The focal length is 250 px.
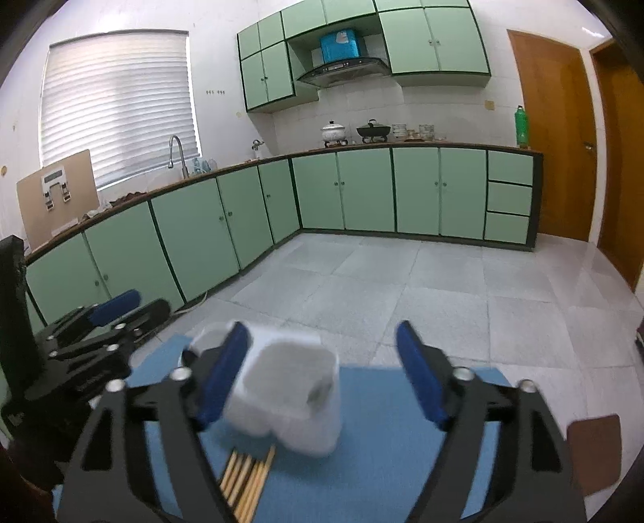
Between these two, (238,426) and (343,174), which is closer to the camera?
(238,426)

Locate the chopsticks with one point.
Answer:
(245, 479)

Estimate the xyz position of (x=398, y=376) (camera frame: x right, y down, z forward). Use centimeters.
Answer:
(9.8, 14.8, 28.8)

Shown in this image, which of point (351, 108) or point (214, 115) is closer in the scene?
point (214, 115)

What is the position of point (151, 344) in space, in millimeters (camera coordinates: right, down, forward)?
(-981, 463, 1110)

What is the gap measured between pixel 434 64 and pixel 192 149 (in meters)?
2.068

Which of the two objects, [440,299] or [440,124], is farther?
[440,124]

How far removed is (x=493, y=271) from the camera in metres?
1.304

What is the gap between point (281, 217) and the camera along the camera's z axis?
6.877 ft

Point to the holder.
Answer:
(290, 390)

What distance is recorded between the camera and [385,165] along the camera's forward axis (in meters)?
1.725

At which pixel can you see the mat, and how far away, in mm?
(394, 443), 206 mm

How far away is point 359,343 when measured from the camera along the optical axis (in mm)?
1020

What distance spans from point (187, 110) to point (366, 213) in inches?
72.11

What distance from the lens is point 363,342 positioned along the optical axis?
1.017 m

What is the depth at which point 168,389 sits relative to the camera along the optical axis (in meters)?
0.067

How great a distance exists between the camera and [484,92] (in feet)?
4.593

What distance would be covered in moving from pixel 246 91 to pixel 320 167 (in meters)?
1.242

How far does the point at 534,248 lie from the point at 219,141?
9.540 ft

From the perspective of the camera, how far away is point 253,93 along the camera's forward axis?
2009 mm
